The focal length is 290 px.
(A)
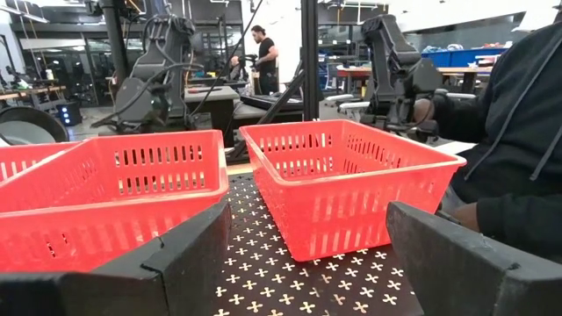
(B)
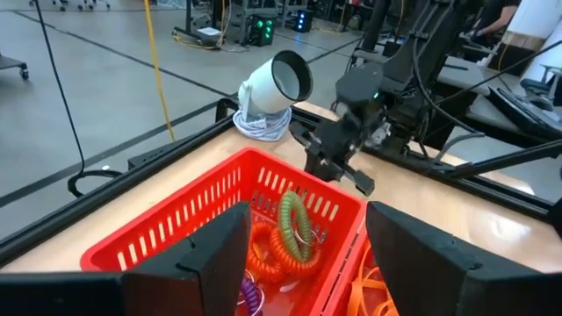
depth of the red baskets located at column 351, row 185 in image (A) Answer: Roughly 15.0 centimetres.
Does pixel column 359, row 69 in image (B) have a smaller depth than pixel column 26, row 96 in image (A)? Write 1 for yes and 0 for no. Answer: 1
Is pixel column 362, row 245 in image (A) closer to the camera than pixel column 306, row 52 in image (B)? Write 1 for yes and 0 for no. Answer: 1
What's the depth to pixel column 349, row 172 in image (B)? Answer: Roughly 46.4 centimetres.
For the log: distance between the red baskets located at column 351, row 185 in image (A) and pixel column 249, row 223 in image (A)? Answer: Roughly 9.8 centimetres.
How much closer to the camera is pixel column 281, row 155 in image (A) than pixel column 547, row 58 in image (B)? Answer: 369.1 centimetres.
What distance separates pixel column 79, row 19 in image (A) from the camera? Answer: Roughly 467.9 centimetres.
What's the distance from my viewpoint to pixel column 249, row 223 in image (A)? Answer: Roughly 21.8 centimetres.
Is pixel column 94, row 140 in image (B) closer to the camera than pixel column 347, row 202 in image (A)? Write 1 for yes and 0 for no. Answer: 0
